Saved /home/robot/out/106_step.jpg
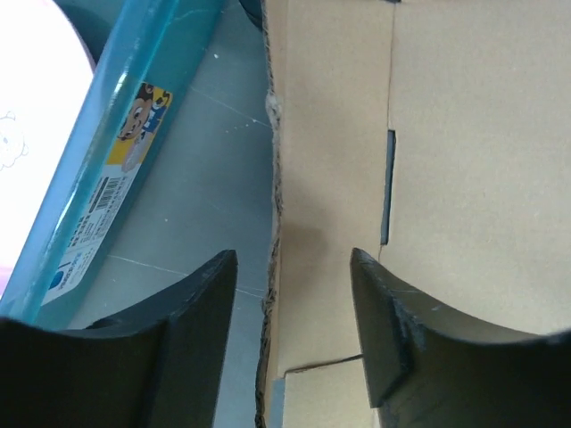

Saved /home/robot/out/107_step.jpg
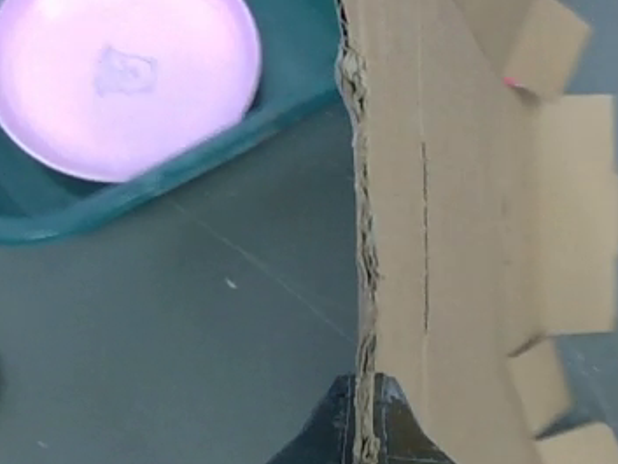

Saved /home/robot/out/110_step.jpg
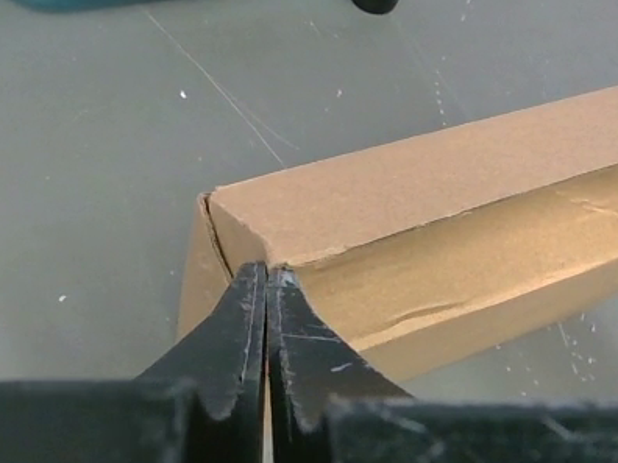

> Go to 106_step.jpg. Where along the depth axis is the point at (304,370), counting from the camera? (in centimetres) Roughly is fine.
17
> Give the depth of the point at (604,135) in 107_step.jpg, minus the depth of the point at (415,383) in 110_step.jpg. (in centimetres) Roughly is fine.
13
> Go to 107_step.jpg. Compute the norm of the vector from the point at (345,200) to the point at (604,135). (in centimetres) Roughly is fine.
20
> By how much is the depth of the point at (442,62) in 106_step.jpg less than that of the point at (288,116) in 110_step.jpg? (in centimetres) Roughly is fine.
26
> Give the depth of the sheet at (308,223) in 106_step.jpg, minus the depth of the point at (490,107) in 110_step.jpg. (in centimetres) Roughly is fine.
-30
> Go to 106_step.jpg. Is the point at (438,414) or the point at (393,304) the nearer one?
point at (438,414)
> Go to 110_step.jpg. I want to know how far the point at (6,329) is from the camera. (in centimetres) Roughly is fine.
32
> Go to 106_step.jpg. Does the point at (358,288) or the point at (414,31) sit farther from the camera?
point at (414,31)
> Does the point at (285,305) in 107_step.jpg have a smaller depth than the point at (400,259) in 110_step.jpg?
No
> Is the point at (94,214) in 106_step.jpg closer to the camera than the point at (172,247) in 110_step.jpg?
Yes
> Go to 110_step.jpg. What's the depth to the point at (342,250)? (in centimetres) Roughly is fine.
15
